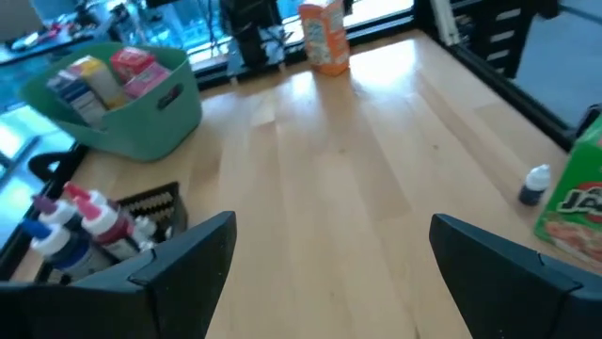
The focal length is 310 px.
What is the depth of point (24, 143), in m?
2.66
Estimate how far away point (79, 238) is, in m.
0.32
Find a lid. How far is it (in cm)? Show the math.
Pixel: (99, 220)
Endpoints: (89, 231), (97, 205)
Span in pixels = √((97 - 89)² + (231 - 205)²) = 27 px
True span ≈ 2.6 cm
Depth = focal length · true span / span in pixels = 310 · 2.6 / 27 = 29.9 cm
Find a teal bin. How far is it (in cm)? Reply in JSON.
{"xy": [145, 128], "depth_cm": 46.3}
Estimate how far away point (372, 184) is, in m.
0.38
